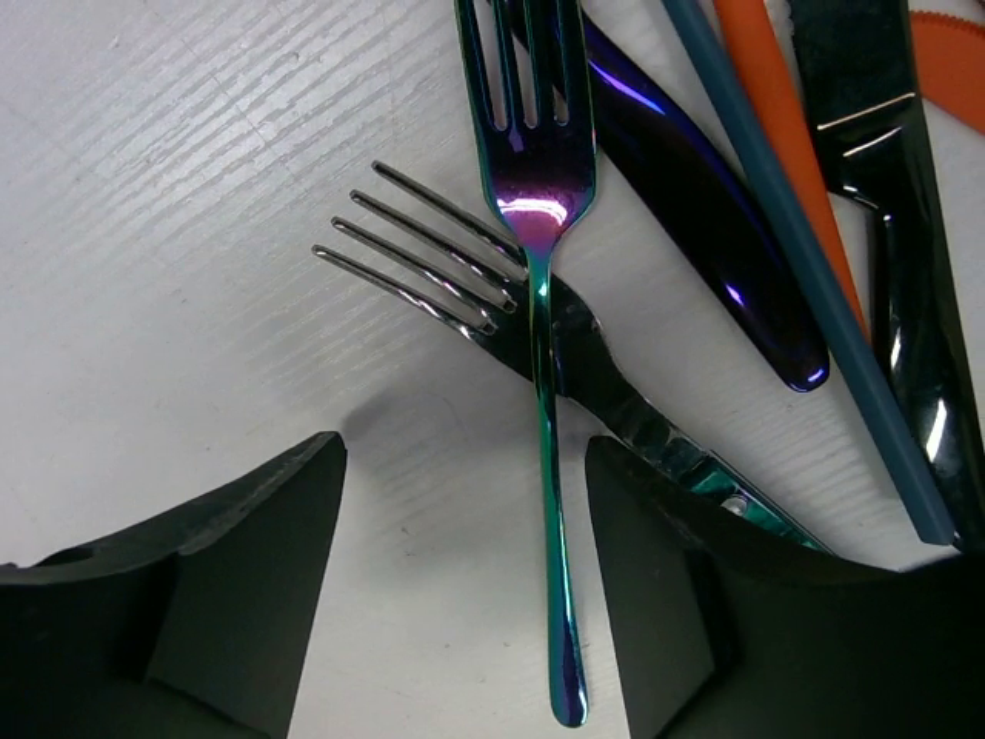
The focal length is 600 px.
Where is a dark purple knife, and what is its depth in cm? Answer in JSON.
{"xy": [701, 208], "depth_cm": 12.1}
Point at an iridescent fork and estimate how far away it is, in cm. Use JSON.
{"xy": [539, 216], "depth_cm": 12.3}
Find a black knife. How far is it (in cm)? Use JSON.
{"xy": [893, 247], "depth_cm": 12.1}
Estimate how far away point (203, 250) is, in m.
0.135
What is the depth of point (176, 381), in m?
0.150
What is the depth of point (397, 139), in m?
0.122
